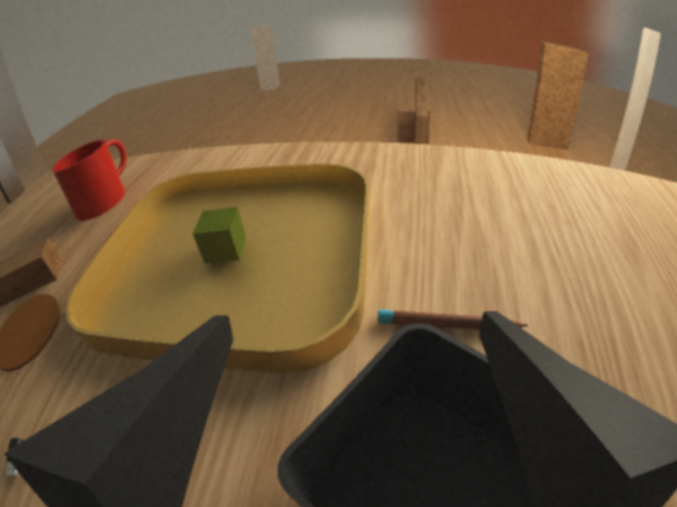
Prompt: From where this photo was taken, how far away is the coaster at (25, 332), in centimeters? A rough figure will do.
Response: around 26 cm

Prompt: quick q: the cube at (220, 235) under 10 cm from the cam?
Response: no

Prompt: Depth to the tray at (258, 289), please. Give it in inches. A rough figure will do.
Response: around 11 in

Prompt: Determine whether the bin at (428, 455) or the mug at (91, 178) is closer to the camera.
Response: the bin

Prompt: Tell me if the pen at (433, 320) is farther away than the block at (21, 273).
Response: no

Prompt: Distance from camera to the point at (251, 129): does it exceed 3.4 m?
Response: no

